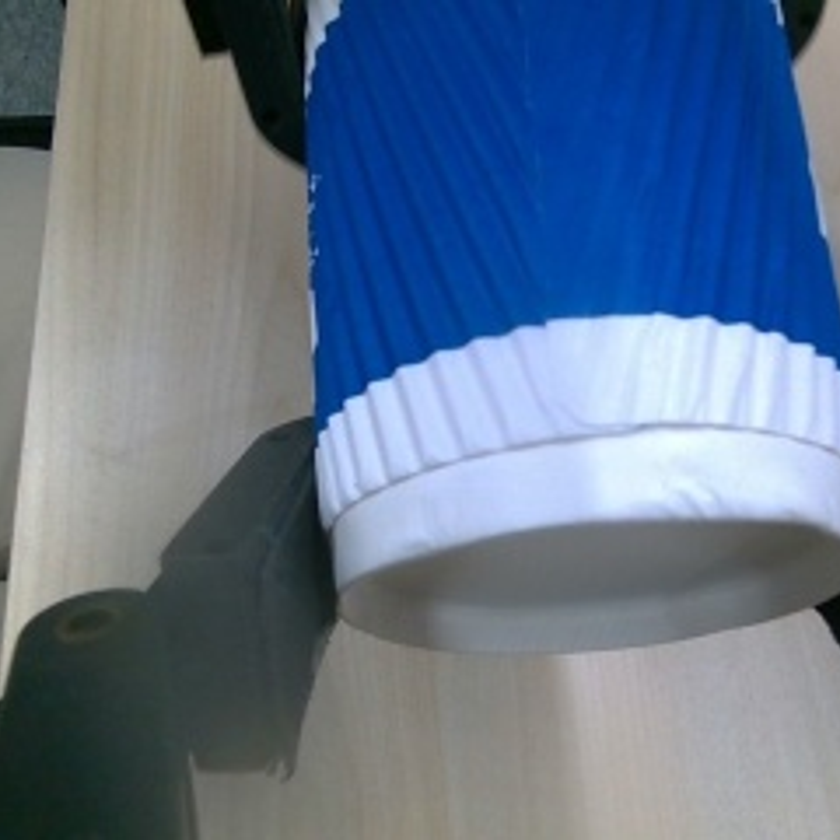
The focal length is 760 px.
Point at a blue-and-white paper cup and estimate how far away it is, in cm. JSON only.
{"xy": [593, 446], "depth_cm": 6.1}
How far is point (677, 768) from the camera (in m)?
0.181
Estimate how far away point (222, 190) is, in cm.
22.7
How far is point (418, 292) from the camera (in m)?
0.068
